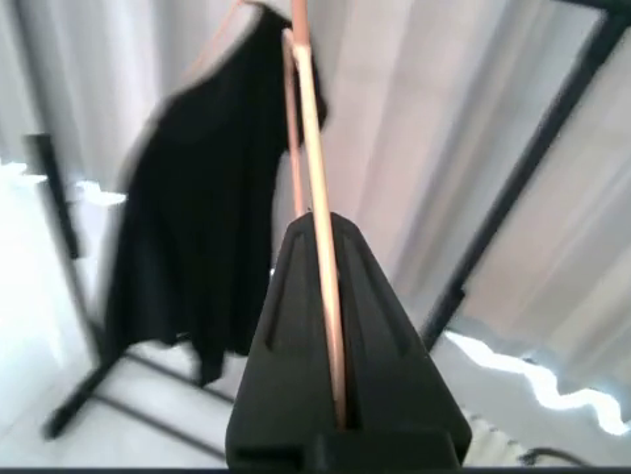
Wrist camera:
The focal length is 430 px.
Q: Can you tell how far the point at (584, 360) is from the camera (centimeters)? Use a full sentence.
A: The point at (584, 360) appears at a camera distance of 137.5cm.
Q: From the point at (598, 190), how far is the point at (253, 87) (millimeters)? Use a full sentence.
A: distance from the point at (598, 190) to the point at (253, 87) is roughly 937mm
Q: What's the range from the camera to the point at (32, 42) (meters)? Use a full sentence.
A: The distance between the lens and the point at (32, 42) is 1.334m.
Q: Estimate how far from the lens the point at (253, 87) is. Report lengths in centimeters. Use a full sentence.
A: The distance between the lens and the point at (253, 87) is 55.5cm.
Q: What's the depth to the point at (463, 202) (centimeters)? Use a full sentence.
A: Along the camera's viewing axis, the point at (463, 202) is 122.8cm out.
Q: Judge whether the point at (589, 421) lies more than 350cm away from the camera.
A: no
